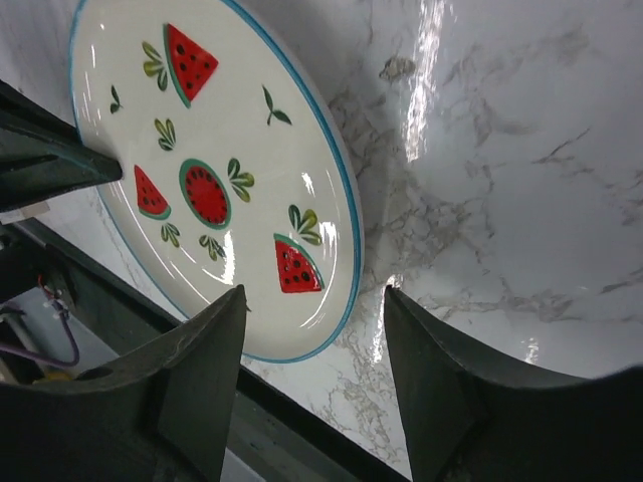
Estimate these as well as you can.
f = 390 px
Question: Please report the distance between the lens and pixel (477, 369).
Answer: 7.4 cm

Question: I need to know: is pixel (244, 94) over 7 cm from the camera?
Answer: yes

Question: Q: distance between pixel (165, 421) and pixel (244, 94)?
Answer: 13.3 cm

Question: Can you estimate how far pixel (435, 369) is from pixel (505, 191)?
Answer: 7.1 cm

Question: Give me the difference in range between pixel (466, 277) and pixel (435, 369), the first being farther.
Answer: 6.6 cm

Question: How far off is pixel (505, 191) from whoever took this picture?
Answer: 12.8 cm

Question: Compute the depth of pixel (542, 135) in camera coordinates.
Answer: 11.5 cm

